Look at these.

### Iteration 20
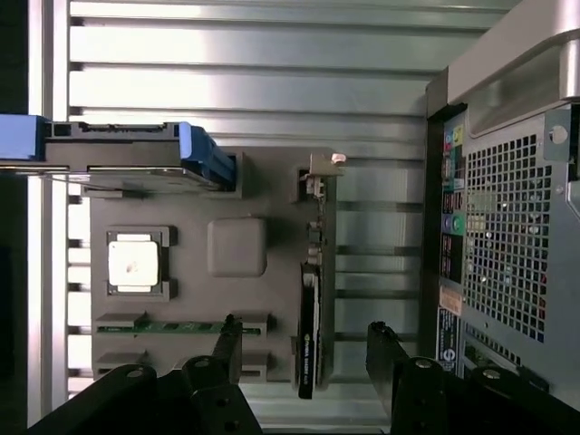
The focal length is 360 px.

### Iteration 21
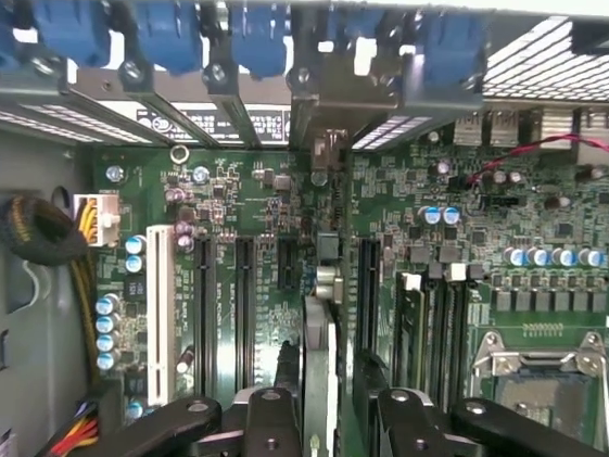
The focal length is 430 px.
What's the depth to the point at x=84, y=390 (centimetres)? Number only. 21.1
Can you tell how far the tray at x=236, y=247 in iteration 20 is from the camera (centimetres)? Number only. 17.6
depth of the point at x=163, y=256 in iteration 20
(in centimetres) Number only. 30.8
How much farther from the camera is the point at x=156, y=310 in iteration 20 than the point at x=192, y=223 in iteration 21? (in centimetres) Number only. 10.6
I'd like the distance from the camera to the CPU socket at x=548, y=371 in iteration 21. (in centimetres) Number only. 22.3
